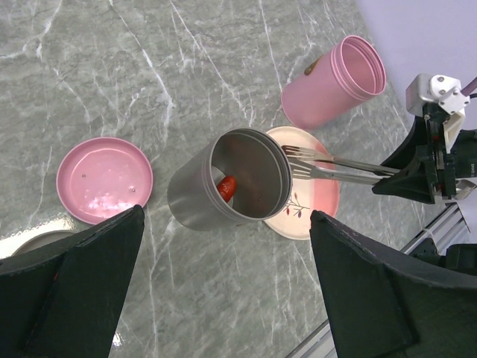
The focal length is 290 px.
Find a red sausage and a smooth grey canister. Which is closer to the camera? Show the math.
Red sausage: pixel (227, 186), depth ~ 43.4 cm
Smooth grey canister: pixel (244, 153), depth ~ 38.3 cm
Depths: 38.3 < 43.4
Answer: smooth grey canister
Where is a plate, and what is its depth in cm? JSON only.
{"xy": [105, 174], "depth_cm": 38.2}
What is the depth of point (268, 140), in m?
0.344
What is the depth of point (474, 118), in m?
0.711
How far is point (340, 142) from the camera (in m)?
0.632
